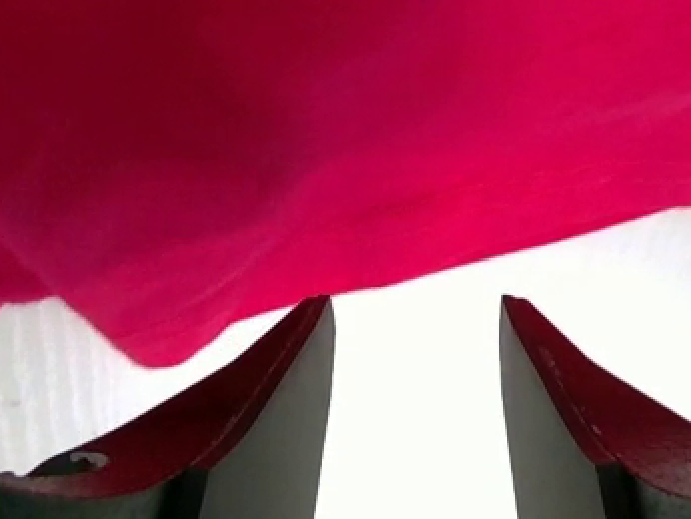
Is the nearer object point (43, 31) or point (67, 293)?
point (43, 31)

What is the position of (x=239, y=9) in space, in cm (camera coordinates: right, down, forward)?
(-1.9, -4.6, 14.5)

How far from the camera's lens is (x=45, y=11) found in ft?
0.462

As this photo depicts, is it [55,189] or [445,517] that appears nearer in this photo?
[55,189]

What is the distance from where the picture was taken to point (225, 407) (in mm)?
93

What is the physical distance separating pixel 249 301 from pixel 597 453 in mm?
123

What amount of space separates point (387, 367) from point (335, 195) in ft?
0.220

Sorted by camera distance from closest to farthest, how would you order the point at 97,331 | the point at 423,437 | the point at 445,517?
1. the point at 97,331
2. the point at 423,437
3. the point at 445,517

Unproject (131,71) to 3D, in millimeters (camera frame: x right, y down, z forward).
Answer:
(-39, -35, 148)

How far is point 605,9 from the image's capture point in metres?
0.152

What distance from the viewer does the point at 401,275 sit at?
197 mm

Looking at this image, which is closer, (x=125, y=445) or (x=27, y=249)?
(x=125, y=445)

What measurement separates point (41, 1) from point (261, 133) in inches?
1.75

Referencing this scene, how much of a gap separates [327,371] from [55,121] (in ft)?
0.223

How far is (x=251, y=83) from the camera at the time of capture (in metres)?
0.151

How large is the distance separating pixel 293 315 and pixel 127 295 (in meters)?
0.049

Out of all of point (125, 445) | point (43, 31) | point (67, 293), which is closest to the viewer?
point (125, 445)

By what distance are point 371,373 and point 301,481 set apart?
0.108m

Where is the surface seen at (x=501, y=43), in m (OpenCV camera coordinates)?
(0.031, -0.043, 0.153)

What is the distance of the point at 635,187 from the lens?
0.636 feet

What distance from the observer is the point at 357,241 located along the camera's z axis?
18.5cm

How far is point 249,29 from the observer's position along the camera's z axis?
0.147m

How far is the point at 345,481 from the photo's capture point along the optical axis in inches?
9.45
